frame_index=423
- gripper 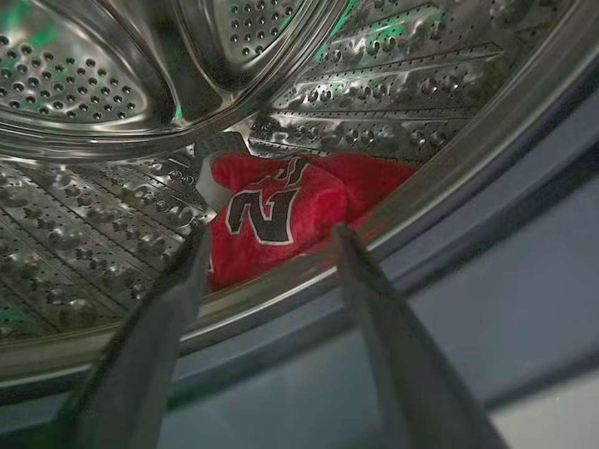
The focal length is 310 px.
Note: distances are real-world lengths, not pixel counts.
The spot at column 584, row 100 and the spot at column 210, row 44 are 34 centimetres apart.
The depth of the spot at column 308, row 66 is 37 centimetres.
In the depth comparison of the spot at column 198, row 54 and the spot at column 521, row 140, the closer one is the spot at column 521, row 140.
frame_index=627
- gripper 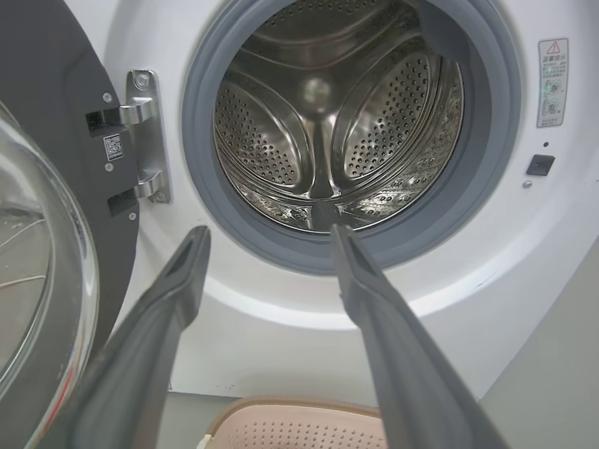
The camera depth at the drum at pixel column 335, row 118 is 68 centimetres.
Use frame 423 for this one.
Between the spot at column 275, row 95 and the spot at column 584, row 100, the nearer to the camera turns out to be the spot at column 584, row 100.
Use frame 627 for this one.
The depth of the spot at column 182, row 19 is 26 centimetres.
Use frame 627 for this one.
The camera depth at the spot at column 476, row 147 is 35 centimetres.
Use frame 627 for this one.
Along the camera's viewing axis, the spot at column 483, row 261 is 40 centimetres out.
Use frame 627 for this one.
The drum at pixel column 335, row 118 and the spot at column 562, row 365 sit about 73 centimetres from each other.
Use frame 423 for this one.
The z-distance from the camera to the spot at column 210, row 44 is 34 centimetres.
